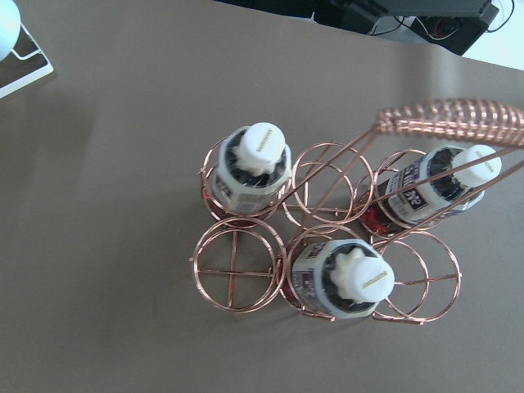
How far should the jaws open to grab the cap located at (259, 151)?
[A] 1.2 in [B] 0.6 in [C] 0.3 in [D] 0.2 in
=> [A]
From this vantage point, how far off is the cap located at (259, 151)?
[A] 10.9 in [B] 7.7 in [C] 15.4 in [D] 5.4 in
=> [A]
